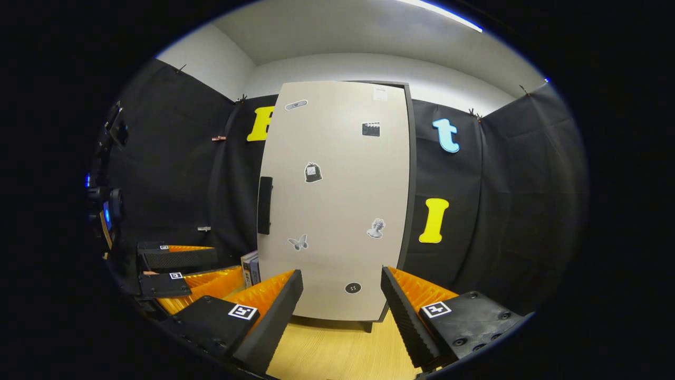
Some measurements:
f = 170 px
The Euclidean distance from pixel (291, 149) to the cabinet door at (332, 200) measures 0.148 m.
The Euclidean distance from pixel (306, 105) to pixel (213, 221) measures 1.027 m.
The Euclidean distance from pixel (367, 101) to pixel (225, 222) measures 1.050 m.
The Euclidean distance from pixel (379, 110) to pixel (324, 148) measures 0.156 m.
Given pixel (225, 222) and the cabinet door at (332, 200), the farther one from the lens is pixel (225, 222).
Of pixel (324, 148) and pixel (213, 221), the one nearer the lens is pixel (324, 148).
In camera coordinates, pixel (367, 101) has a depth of 0.328 m.
